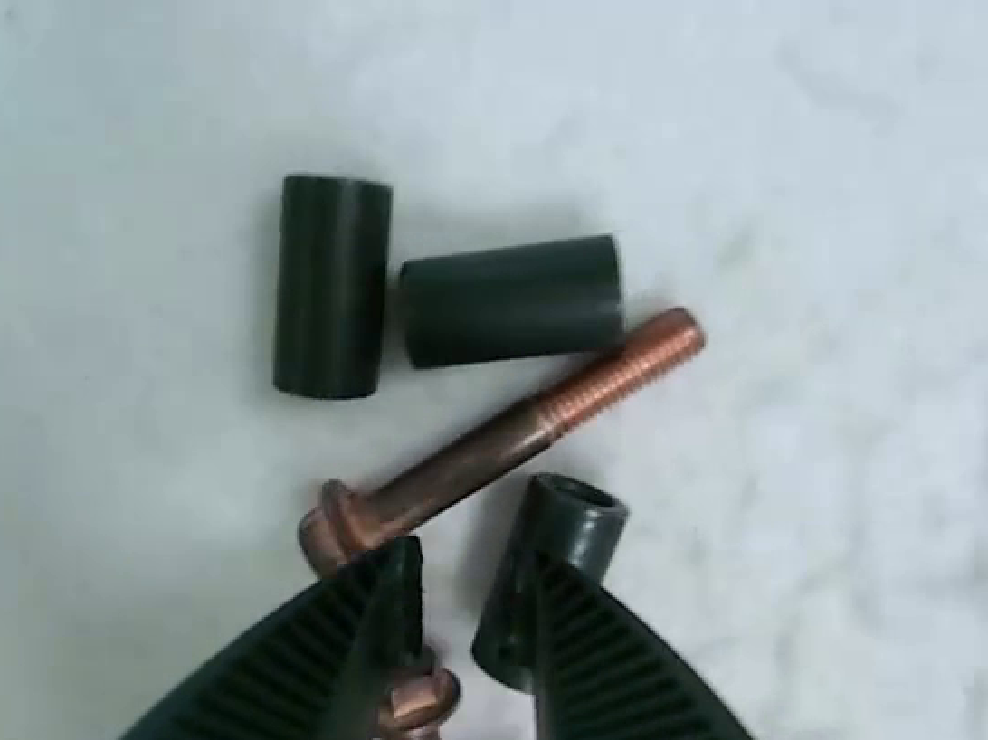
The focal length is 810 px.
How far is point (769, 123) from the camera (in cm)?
12.9
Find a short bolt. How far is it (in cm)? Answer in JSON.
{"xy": [417, 704], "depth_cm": 14.5}
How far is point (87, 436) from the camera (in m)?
0.153
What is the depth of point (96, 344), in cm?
14.8
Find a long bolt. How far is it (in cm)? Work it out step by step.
Position in the image: (498, 435)
Edges: (301, 545), (697, 323)
Span in the image = √((697 - 301)² + (545 - 323)²) = 454 px
Real span ≈ 7.7 cm
Depth = focal length × real span / span in the image = 810 × 7.7 / 454 = 13.7 cm
